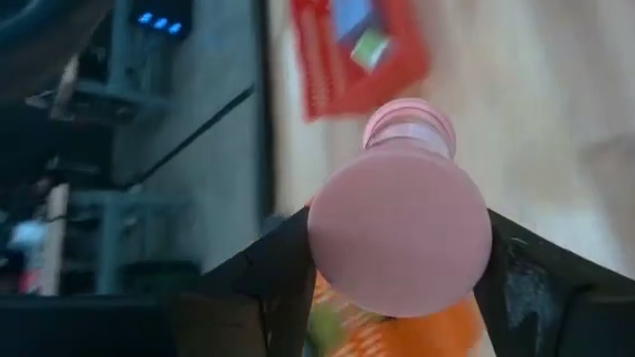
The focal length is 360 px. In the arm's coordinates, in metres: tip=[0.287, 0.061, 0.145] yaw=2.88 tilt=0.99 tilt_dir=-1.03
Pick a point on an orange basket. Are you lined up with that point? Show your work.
Orange basket: at (337, 72)
Spot straight below the gripper: (572, 239)
Error right in the image ≈ -0.179 m
Error up in the image ≈ 0.169 m
Image right, in the arm's axes = (cos(yaw), sin(yaw)) = (cos(2.88), sin(2.88)) = (-0.966, 0.259)
Image up, in the arm's axes = (-sin(yaw), cos(yaw)) = (-0.259, -0.966)
Move = error right * image right + error up * image up = -0.179 * (-0.966, 0.259) + 0.169 * (-0.259, -0.966) = (0.129, -0.210) m
Goal = tip + move = (0.287, 0.061) + (0.129, -0.210) = (0.416, -0.149) m
Length of the move = sqrt(0.129^2 + (-0.210)^2) = 0.246 m
Lined up (within 0.02 m)? 0.246 >= 0.02, so no
